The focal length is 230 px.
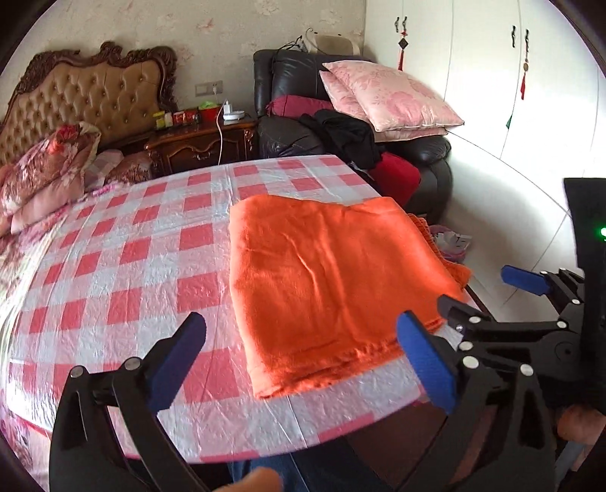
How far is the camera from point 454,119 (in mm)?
811

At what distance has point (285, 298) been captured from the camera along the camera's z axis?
0.832 feet

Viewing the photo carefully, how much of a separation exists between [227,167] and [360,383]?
52.9 cm

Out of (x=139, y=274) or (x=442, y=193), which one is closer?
(x=139, y=274)

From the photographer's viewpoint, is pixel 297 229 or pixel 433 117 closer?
pixel 297 229

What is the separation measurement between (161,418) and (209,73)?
1.594 m

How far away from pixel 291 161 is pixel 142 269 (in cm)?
43.6

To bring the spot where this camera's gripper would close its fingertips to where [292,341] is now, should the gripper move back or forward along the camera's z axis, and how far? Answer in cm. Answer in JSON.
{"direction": "forward", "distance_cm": 8.7}

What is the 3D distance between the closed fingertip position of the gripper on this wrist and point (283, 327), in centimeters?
10.7

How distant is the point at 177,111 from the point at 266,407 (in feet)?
5.026

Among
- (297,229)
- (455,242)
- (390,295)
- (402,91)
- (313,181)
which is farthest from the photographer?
(455,242)

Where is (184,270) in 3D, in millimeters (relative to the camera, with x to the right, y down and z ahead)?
(-164, 28, 300)

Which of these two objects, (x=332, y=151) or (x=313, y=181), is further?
(x=332, y=151)

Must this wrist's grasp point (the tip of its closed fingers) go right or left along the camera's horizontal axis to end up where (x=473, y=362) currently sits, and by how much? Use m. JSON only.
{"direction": "right", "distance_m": 0.061}

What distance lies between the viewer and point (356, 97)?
0.889 m

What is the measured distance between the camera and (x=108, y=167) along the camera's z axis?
0.910 m

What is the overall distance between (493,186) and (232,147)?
1270mm

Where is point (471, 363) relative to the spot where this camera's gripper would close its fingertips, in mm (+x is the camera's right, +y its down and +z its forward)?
(60, 5, -69)

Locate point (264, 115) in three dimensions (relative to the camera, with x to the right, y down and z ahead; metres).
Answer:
(-0.200, -0.719, 1.108)

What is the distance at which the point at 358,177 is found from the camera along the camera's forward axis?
0.527 metres

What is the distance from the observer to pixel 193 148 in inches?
37.45

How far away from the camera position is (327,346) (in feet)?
0.711

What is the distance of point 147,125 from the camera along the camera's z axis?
40.65 inches

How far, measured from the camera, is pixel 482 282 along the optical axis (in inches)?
38.73

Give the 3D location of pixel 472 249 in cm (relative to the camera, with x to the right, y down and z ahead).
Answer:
(89.5, -0.8, 101.5)

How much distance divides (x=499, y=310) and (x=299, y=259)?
122.3cm

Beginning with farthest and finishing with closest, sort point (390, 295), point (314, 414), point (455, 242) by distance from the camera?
point (455, 242) > point (390, 295) > point (314, 414)
